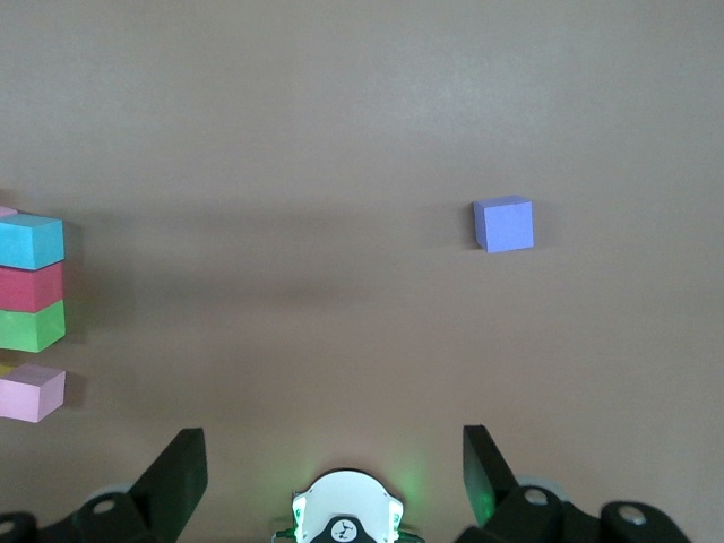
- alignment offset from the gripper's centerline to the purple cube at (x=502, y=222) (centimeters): right: 18.9; up: 7.8
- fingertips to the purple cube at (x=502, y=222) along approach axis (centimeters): 40.0
